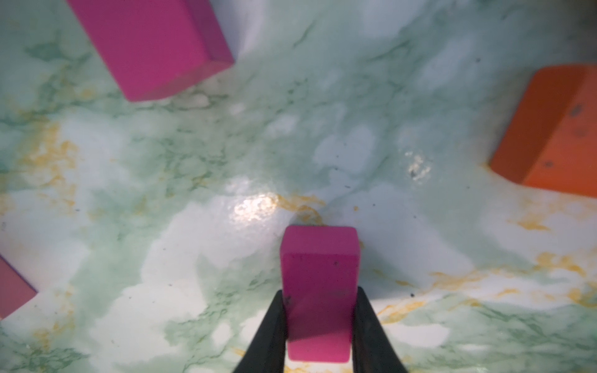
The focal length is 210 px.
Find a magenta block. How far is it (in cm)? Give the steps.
Position in the image: (320, 251)
Edge pixels: (283, 293), (356, 295)
Size in pixels = √((356 - 283)² + (295 - 293)²) = 73 px
Real size ≈ 2.8 cm
Distance = focal length · real size / size in pixels = 210 · 2.8 / 73 = 8.1 cm
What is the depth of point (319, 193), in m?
0.081
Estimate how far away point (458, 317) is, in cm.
10.1
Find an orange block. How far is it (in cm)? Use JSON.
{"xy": [546, 154], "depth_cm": 5.7}
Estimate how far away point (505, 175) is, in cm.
6.7
